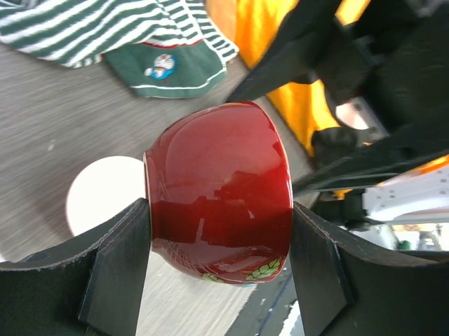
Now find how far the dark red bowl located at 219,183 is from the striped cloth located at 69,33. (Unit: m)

0.324

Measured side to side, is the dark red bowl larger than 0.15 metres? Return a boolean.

false

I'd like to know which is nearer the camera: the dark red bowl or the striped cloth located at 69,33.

dark red bowl

